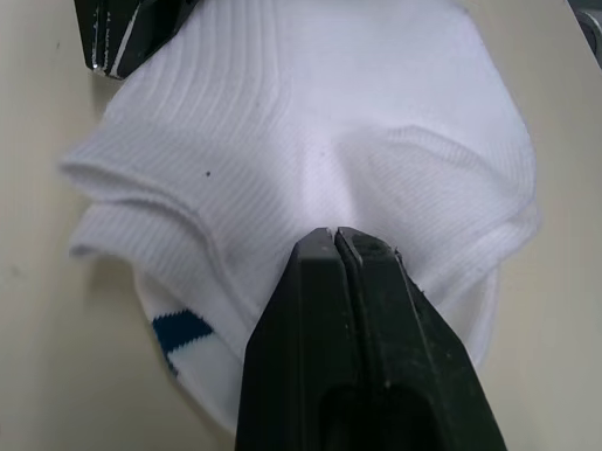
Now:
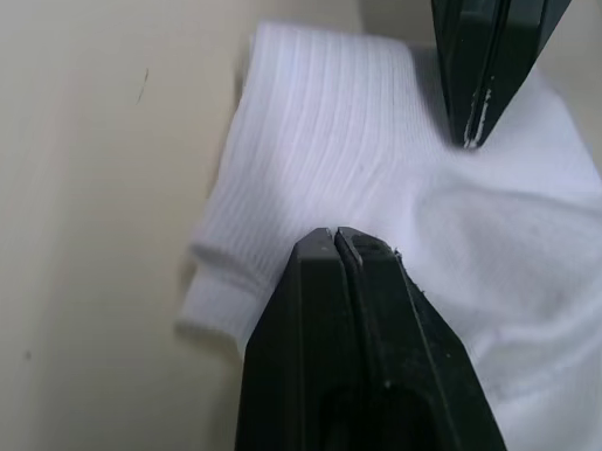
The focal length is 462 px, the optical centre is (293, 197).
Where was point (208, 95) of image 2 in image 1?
hidden
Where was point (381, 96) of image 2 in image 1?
[277, 30]
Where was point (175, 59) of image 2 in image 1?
hidden
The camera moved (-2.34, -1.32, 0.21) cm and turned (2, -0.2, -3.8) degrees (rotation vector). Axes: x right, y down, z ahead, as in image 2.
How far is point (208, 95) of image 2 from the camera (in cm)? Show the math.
In image 1: hidden, so can't triangulate
Estimated depth ≈ 13.6 cm
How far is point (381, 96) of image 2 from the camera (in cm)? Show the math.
In image 1: (277, 30)
Lens distortion: small
Corrected for the turn = (277, 30) rotated by (-2, 0.2, 3.8) degrees = (289, 47)
Disparity in x = 289 - 381 = -92 px
Pixels from centre = 289 - 293 = -4 px
Depth = (focal length · move right - pixels from centre · move ahead) / disparity = (462 · (-2.34) - (-4) · 0.21) / (-92) = (-1081.08 - (-0.84)) / (-92) = -1080.24 / (-92) = 11.7 cm
